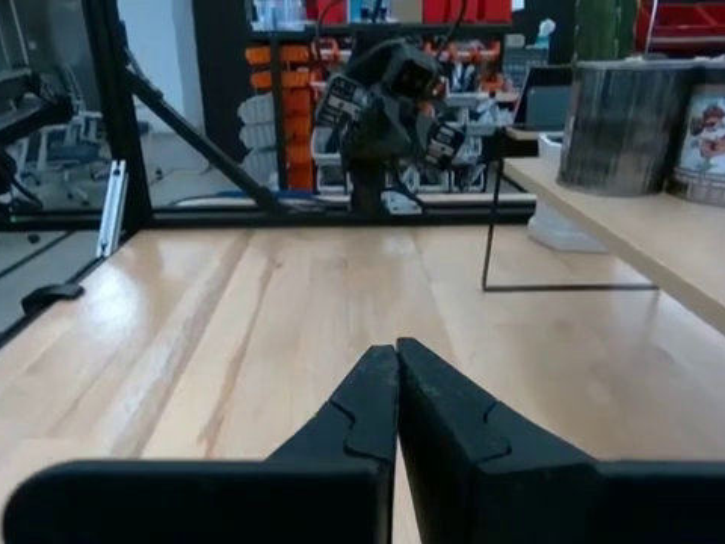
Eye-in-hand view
depth from camera for point (65, 195)
Give it in centimetres.
about 378.0 cm
From the camera, how far is point (86, 369)? Give it in centimetres.
about 41.8 cm
Work out how far point (145, 89) is from the camera's viewpoint. Give it in centimetres.
about 67.9 cm
Say which is nearer to the lens: point (304, 83) or point (56, 508).
point (56, 508)
quick q: point (141, 304) under 100 cm from the cam?
yes
Say the depth of point (343, 242). Give it in centimetres.
about 71.2 cm
